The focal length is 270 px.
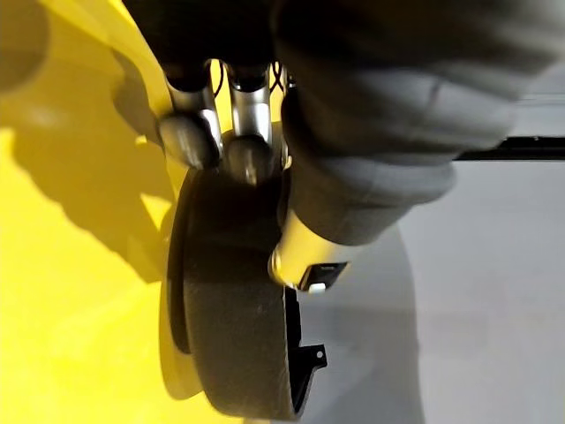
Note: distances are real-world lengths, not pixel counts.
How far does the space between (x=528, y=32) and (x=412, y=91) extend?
0.71 inches

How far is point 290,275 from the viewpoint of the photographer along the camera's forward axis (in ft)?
0.28

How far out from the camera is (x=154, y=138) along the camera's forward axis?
12.1cm

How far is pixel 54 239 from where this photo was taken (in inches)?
3.18

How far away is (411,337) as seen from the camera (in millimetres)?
621

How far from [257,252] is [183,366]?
74 millimetres

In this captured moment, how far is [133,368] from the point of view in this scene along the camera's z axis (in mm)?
105

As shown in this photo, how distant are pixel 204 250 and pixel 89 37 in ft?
0.28

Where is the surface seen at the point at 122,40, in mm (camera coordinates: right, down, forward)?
(-66, -70, 104)

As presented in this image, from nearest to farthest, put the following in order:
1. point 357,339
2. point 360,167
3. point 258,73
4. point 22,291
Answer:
point 360,167
point 22,291
point 258,73
point 357,339

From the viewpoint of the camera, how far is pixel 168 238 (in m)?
0.13

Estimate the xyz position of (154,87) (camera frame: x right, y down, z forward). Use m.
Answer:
(-0.061, -0.060, 0.121)

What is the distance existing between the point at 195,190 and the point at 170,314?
0.05m

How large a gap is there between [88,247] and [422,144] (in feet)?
0.34

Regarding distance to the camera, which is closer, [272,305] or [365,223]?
[365,223]

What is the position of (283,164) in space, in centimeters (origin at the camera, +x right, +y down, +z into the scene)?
(-0.3, -2.8, 13.6)

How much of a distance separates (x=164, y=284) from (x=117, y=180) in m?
0.05

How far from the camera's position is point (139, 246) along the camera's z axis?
111 millimetres

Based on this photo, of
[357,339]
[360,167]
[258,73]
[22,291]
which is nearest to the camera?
[360,167]

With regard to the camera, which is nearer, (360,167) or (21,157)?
(360,167)

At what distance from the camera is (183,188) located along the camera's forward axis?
12.0 cm

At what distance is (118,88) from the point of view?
0.337 ft

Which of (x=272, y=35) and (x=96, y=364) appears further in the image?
(x=96, y=364)
